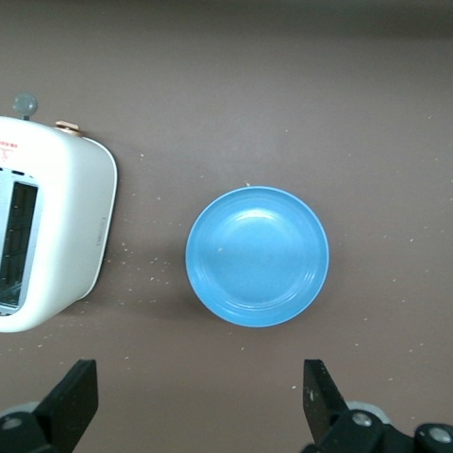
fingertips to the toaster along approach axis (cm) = 22.0
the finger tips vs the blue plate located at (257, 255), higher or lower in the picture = lower
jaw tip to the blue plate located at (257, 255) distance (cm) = 36.1
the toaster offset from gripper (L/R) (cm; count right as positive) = -20.4
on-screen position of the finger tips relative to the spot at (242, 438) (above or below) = above
